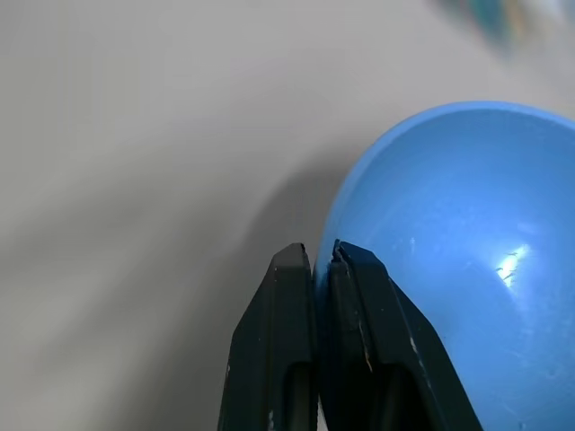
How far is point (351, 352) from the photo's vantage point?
0.062 m

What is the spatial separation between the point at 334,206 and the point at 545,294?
4.37 inches

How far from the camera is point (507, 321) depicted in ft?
0.453

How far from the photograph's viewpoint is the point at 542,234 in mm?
140

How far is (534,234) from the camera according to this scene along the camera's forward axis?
140mm

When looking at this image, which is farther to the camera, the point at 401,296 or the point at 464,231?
the point at 464,231

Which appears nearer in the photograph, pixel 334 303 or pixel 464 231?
pixel 334 303

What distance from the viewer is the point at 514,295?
0.141 metres

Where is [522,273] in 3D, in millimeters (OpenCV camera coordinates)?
(96, 24, 141)

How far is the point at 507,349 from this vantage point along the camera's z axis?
0.443ft

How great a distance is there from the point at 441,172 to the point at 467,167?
11 mm

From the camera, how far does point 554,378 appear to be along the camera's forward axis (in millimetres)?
134

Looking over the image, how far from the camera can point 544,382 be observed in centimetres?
13.3

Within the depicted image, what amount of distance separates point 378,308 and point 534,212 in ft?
0.361

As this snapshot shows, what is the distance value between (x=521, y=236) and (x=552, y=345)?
0.142ft

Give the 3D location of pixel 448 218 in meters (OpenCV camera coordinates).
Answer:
(0.064, 0.002, 0.136)

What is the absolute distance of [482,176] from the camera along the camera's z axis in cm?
13.3

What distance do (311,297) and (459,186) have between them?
0.301 ft

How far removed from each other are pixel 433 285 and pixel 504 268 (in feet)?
0.109

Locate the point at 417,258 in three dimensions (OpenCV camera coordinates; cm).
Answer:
(5.0, 1.6, 13.3)

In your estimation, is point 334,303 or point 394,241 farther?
point 394,241
